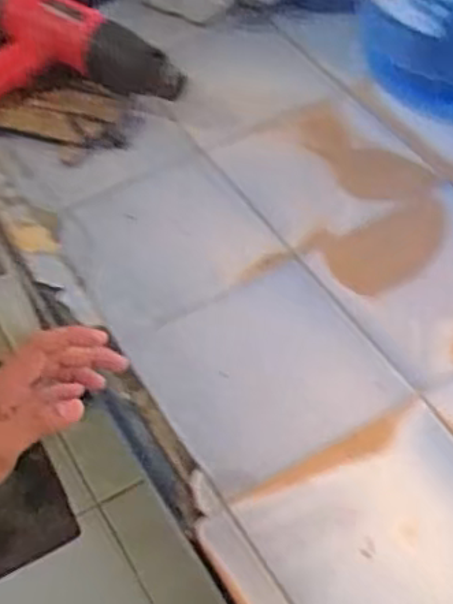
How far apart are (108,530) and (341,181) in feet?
3.19

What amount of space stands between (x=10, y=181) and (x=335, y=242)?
367mm

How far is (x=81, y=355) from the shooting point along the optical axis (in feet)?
1.86

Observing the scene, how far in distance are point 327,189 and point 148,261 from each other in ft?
0.69

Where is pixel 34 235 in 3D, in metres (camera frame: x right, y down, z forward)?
(-0.197, -0.067, 0.860)

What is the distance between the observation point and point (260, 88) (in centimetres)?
99.0

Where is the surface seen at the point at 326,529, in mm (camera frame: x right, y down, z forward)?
(79, 182, 621)

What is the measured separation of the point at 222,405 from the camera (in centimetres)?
71.6

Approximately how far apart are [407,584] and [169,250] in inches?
16.20

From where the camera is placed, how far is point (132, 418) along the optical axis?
0.71 m

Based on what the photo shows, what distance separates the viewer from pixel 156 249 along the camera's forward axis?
2.742 feet

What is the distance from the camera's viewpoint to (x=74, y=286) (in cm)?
80.9

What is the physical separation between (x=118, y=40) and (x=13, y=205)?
22.7 cm

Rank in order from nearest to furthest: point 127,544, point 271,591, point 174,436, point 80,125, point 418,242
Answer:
point 271,591 → point 174,436 → point 418,242 → point 80,125 → point 127,544

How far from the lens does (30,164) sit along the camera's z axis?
92.7cm

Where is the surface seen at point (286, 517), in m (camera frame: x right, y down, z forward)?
(0.048, 0.173, 0.629)

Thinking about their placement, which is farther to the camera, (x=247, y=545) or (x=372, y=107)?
(x=372, y=107)

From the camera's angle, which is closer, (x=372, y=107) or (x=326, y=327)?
(x=326, y=327)

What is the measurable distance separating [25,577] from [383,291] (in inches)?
44.26

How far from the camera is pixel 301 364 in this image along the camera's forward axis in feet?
2.41

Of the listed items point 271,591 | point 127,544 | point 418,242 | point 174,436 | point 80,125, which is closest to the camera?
point 271,591

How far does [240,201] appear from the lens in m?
0.88

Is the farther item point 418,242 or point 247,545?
point 418,242
